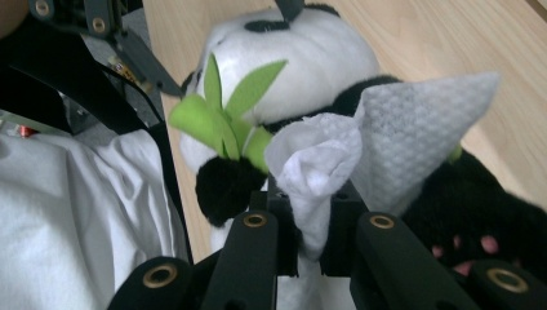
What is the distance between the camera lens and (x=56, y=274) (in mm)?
252

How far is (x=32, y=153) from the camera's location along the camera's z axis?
30.8 centimetres

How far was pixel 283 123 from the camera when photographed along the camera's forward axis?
0.14 meters

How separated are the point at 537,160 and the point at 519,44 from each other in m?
0.10

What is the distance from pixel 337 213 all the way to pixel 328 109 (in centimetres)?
7.9

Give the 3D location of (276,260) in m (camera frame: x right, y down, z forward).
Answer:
(0.001, 0.022, 0.060)

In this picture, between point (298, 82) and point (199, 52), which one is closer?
point (298, 82)

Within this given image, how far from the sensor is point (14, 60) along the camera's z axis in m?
0.34

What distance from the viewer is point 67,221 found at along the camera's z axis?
0.880 ft

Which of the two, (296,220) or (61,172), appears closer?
(296,220)

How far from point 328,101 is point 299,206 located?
0.08 meters

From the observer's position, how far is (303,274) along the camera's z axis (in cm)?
8.6

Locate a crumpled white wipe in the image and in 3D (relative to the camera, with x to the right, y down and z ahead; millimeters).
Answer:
(387,129), at (37, -8, 89)

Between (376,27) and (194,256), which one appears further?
(376,27)

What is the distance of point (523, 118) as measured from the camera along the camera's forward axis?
19.8cm

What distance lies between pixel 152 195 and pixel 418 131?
0.32 m

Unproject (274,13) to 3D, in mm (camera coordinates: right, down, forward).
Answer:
(1, -91, 178)

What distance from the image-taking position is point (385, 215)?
2.89 inches
